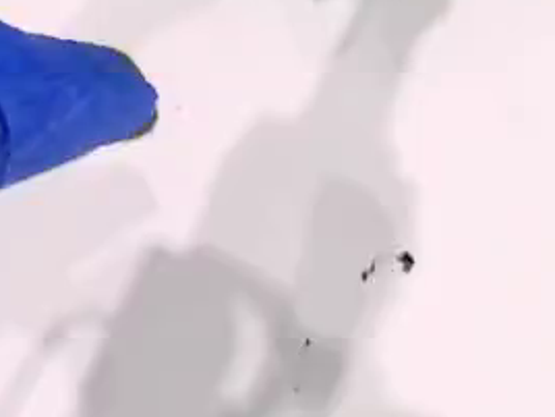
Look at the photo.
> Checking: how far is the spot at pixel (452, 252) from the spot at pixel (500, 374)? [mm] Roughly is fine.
21 millimetres.
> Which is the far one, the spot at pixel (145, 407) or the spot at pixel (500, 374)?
The spot at pixel (145, 407).
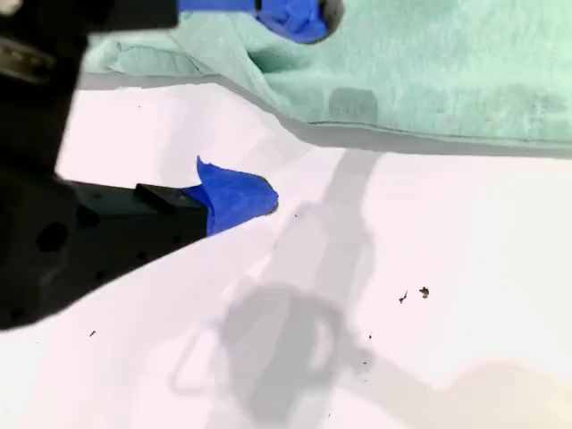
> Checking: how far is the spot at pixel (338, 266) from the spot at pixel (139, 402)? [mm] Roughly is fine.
121 millimetres.
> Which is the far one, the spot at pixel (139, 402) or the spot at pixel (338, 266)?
The spot at pixel (139, 402).
